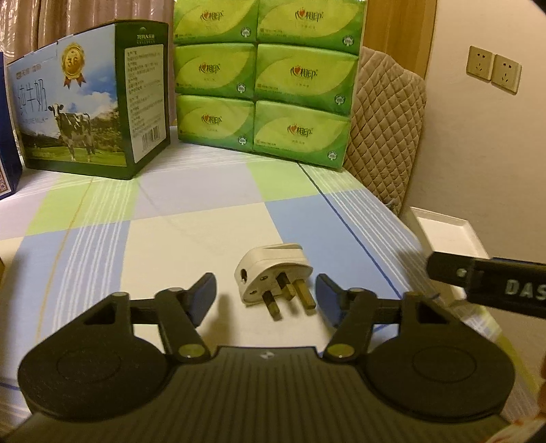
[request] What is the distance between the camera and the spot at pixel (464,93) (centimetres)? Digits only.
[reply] 48.5
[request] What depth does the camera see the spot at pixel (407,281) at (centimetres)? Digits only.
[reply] 20.5
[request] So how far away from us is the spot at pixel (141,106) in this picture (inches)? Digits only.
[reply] 10.8
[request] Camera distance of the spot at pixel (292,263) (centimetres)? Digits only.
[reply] 15.9
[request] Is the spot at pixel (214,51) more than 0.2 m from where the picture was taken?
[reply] Yes
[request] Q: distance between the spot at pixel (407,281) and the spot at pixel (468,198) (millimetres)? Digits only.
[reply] 574
